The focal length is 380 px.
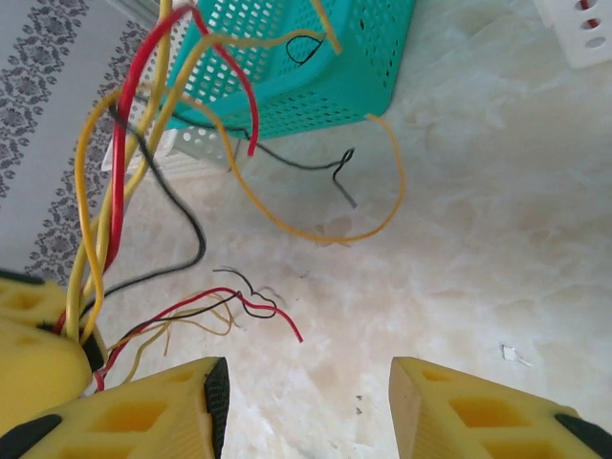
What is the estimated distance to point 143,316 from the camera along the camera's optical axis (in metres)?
0.504

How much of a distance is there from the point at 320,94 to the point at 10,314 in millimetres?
227

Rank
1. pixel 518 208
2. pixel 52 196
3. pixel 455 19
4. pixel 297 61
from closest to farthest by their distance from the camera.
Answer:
1. pixel 518 208
2. pixel 455 19
3. pixel 297 61
4. pixel 52 196

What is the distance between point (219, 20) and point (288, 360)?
37.9 centimetres

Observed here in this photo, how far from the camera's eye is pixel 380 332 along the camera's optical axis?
258mm

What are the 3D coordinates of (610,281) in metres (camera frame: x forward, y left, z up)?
(0.181, -0.148, -0.023)

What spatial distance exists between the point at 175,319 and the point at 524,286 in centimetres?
37.1

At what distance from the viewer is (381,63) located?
294 millimetres

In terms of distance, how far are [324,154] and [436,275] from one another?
6.56 inches

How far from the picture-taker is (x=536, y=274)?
20.4 cm

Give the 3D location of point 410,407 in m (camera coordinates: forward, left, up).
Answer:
(0.076, -0.021, -0.035)

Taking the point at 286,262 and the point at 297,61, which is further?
the point at 297,61

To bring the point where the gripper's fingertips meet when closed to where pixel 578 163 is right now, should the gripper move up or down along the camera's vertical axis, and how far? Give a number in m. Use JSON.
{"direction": "up", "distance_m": 0.075}

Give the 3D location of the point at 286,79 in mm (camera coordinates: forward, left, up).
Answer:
(243, 13, 100)

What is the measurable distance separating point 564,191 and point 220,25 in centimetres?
39.5

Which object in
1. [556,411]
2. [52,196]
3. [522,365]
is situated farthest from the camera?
[52,196]

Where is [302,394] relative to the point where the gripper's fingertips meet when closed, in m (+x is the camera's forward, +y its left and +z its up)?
(0.192, 0.003, -0.087)

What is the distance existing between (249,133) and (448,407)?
1.234 ft

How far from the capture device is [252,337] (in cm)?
34.4

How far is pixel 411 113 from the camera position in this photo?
300 millimetres

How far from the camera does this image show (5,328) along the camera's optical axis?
105 millimetres

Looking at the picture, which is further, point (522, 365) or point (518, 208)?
point (518, 208)

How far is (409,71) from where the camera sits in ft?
1.033

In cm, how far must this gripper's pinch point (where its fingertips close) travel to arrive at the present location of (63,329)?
7.5

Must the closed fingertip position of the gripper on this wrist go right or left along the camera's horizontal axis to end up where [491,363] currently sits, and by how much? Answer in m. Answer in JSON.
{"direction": "right", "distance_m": 0.101}

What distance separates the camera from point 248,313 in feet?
1.177

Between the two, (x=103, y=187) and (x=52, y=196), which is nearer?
(x=52, y=196)
